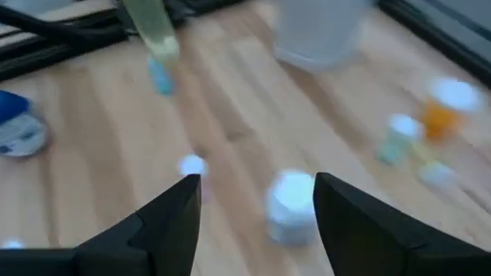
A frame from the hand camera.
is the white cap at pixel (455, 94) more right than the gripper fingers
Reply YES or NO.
YES
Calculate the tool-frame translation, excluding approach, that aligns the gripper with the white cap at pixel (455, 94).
Right 238 millimeters; down 23 millimeters
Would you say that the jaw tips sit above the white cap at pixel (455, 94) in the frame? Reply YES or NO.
NO
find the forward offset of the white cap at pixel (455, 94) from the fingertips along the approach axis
Around 242 millimeters
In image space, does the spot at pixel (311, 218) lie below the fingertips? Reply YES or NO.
YES
